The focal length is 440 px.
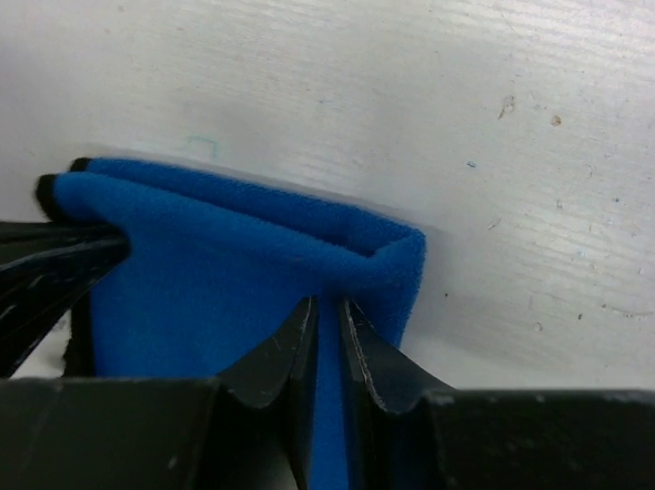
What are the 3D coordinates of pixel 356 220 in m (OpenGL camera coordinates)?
(0.010, 0.009, -0.153)

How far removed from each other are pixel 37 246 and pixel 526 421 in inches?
6.51

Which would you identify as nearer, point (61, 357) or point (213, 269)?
point (213, 269)

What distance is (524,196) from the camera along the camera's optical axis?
0.142 metres

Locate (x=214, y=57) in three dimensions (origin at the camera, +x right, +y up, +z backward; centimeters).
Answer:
(-3.9, 6.6, -15.3)

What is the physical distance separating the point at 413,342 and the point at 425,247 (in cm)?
4.5

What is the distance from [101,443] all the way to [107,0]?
0.173 meters

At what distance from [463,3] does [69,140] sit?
16.0 cm

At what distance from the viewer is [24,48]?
173 millimetres

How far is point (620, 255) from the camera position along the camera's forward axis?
14.0cm

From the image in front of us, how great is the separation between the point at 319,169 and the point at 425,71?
0.157 feet

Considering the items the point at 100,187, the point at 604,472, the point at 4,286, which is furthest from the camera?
the point at 100,187

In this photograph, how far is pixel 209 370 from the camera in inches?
7.49

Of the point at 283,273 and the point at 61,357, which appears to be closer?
the point at 283,273

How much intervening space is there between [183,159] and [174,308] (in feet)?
0.206

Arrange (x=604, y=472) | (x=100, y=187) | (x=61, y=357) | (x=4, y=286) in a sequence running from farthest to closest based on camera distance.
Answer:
(x=61, y=357)
(x=100, y=187)
(x=4, y=286)
(x=604, y=472)

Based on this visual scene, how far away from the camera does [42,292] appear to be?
15.9 cm

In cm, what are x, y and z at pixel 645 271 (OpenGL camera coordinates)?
(10.4, -0.8, -14.0)

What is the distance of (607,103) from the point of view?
12.6 centimetres

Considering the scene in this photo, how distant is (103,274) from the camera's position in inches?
7.10

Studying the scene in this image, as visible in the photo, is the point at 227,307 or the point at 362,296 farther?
the point at 227,307

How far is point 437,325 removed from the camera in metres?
0.167

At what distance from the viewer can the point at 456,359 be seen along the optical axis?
6.70 inches
